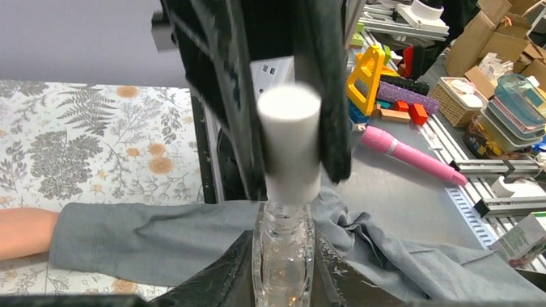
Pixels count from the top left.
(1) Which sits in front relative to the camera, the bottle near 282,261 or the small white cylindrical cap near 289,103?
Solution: small white cylindrical cap
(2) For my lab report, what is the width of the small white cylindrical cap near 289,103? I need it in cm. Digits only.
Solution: 1.3
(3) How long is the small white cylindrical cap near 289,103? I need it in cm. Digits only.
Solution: 3.4
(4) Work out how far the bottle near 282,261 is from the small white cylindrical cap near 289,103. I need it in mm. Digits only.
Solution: 55
